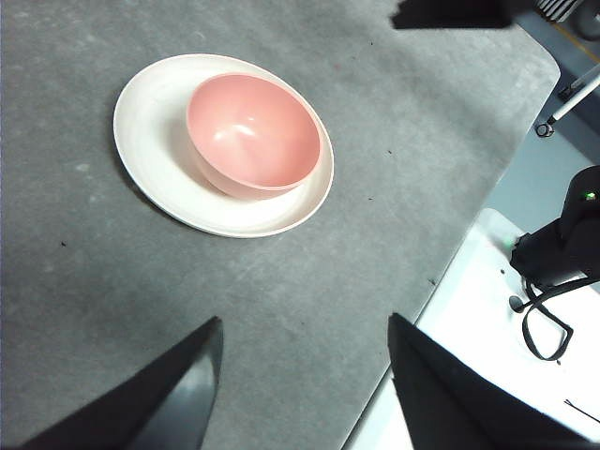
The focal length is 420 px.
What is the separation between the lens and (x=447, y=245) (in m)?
0.468

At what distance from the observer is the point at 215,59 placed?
43.1 centimetres

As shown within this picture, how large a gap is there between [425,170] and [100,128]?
351 millimetres

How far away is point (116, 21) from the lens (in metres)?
0.434

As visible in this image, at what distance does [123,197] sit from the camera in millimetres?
350

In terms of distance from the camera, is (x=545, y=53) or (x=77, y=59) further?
(x=545, y=53)

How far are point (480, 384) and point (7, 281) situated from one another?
31.3cm

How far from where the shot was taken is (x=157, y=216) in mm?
354

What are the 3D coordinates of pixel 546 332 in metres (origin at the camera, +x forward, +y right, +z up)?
(0.460, 0.257, -0.115)

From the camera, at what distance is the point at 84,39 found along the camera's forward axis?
0.408 metres

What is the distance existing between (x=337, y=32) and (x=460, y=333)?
0.412m

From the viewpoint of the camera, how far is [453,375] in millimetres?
87

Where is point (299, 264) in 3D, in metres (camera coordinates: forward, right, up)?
(0.385, -0.007, -0.036)

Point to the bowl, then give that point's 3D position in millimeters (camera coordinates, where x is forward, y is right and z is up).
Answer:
(254, 131), at (420, -52, 93)

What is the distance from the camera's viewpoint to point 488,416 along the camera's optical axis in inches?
2.86

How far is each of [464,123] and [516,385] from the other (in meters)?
0.346

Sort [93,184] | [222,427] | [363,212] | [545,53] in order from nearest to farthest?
[222,427] → [93,184] → [363,212] → [545,53]

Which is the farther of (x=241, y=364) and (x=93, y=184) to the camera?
(x=93, y=184)
